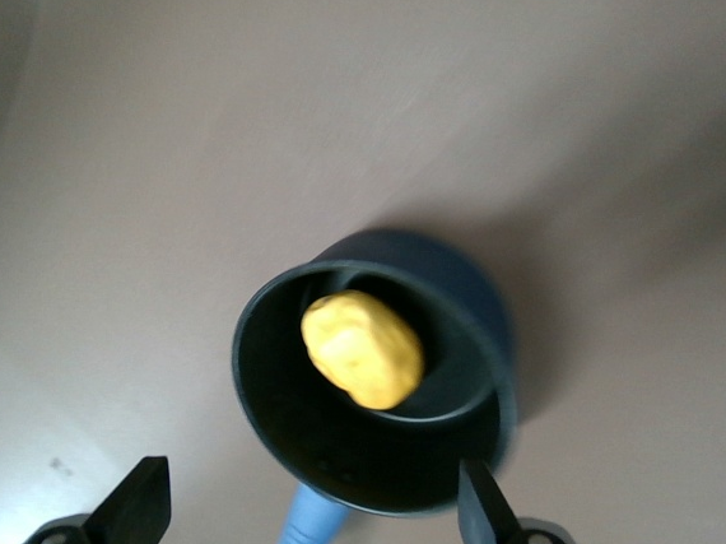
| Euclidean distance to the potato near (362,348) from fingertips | 14.6 cm. |
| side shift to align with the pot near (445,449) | Right 7.6 cm. |
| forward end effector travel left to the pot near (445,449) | 16.5 cm. |
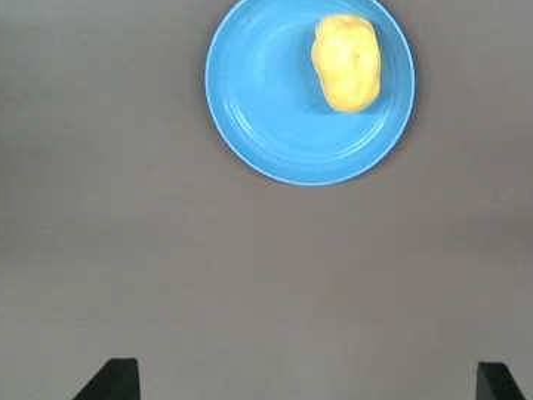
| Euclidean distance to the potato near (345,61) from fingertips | 37.0 cm. |
